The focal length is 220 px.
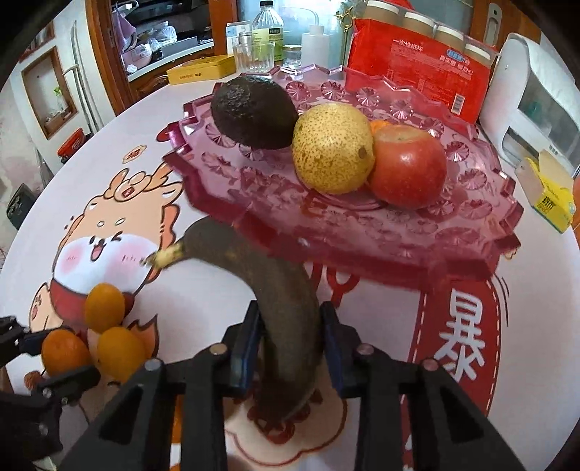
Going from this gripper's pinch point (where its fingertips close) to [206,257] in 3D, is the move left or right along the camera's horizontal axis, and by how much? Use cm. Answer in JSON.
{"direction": "left", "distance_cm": 5.5}

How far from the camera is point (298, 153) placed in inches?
5.34

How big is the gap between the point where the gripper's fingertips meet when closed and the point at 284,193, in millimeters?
87

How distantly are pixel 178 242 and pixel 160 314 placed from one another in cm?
5.1

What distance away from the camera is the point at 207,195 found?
0.08 m

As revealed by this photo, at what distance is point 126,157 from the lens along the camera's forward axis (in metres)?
0.23

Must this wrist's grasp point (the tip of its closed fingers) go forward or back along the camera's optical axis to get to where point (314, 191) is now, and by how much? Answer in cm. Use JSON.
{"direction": "forward", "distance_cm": 4.6}

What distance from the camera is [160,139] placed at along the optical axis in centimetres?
23.8

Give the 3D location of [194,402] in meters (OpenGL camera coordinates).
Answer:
(-0.029, -0.046, -0.051)

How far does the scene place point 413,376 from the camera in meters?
0.06

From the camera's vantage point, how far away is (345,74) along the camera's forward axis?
0.662ft

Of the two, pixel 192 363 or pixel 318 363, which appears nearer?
pixel 192 363

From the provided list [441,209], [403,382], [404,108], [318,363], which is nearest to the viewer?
[403,382]

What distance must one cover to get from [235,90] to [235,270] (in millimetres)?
124

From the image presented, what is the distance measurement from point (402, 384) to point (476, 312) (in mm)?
121

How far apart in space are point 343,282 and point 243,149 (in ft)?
0.42

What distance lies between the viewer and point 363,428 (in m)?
0.05

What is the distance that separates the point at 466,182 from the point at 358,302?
143 millimetres

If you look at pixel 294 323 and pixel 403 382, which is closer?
pixel 403 382

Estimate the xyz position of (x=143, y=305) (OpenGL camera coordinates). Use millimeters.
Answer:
(-104, -40, -128)

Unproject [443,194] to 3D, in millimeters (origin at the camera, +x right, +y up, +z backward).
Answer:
(130, 47, -152)

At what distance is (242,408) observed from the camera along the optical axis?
99mm

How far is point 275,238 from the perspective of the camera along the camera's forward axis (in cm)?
7.1

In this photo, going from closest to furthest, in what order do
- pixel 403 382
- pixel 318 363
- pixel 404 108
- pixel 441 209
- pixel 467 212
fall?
pixel 403 382, pixel 318 363, pixel 467 212, pixel 441 209, pixel 404 108

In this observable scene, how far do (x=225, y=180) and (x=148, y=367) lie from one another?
10.1 cm

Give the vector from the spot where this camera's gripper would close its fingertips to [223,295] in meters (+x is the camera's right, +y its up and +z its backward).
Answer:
(-0.044, 0.007, -0.005)
